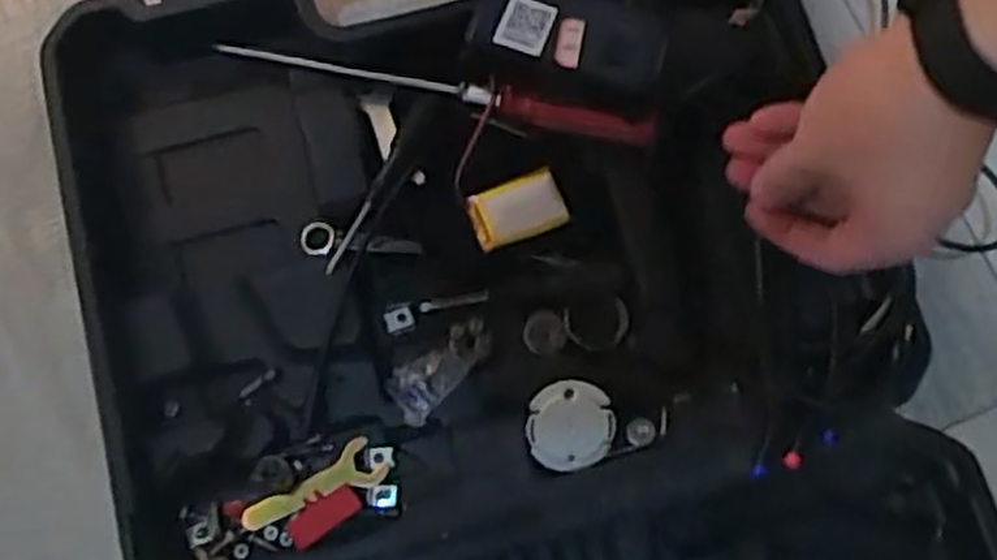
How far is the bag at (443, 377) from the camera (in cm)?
52.3
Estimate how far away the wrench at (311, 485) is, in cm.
51.5
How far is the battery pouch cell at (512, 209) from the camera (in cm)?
52.8
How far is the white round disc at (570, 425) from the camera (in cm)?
51.1
